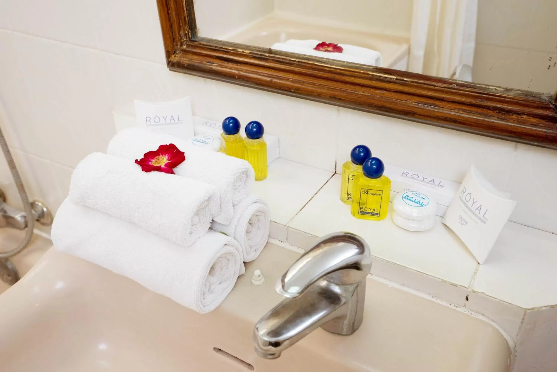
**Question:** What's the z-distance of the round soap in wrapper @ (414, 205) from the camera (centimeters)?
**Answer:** That's 82.5cm.

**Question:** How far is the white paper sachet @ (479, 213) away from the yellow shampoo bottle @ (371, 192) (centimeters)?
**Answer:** Roughly 12.5cm in a straight line.

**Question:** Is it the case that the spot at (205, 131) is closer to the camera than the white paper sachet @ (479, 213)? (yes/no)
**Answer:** no

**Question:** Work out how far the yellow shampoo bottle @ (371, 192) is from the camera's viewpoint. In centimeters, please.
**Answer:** Approximately 83.5cm.

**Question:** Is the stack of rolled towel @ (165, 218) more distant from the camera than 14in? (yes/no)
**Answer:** yes

